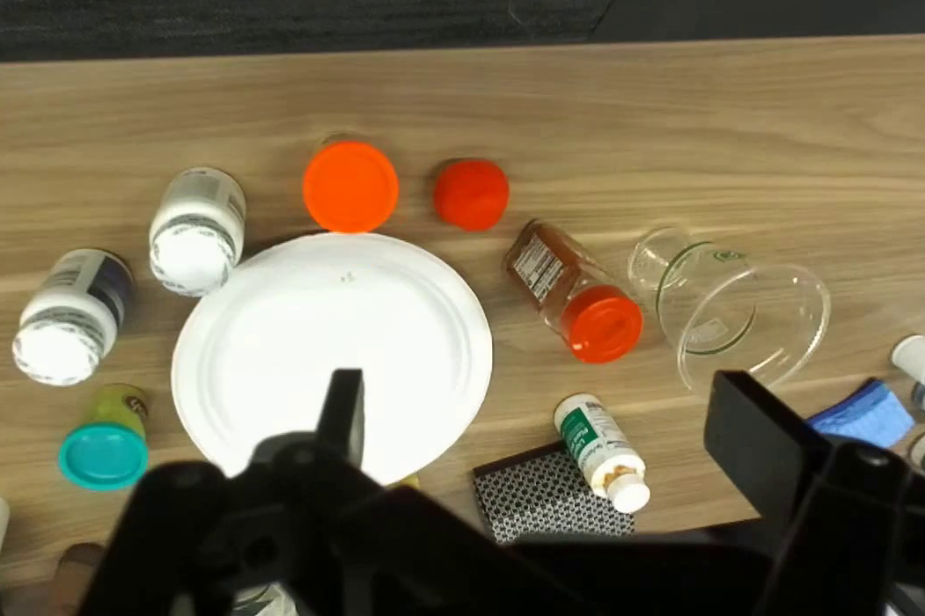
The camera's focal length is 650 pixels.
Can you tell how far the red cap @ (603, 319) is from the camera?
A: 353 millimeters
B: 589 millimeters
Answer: A
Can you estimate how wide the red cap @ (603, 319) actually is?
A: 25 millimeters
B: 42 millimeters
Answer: B
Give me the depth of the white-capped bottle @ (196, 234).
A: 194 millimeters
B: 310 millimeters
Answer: B
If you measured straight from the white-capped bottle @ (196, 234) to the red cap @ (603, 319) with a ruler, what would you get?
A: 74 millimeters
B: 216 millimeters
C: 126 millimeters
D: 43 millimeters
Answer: B
